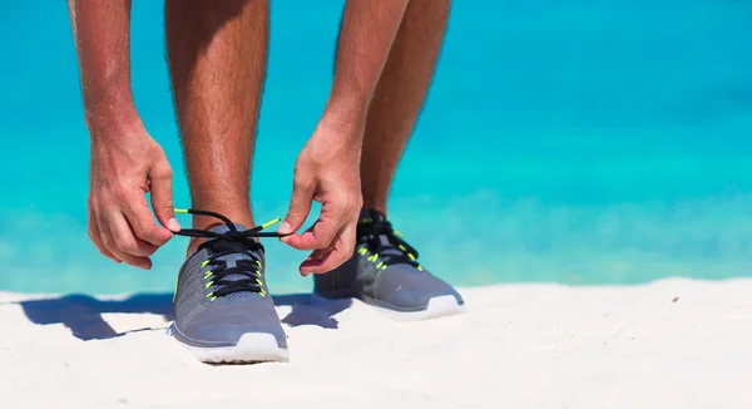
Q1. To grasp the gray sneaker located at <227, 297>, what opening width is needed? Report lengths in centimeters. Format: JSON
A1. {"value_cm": 9.2}

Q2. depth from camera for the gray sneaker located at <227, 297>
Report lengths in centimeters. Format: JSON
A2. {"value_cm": 118.2}

